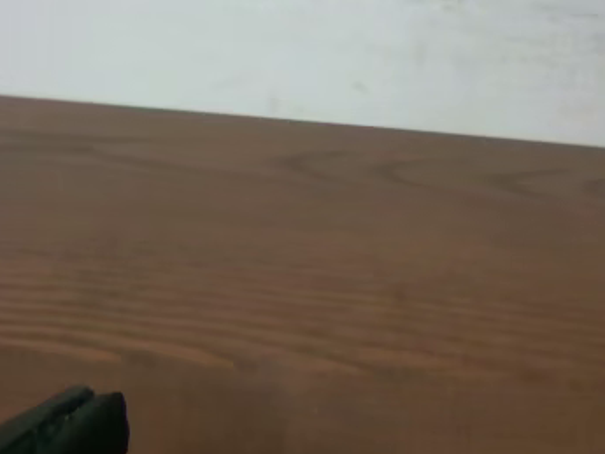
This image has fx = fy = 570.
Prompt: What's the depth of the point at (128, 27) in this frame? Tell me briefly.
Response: About 57.8 centimetres from the camera.

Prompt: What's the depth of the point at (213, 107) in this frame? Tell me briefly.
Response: About 61.5 centimetres from the camera.

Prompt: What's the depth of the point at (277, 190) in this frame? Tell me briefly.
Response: About 48.4 centimetres from the camera.

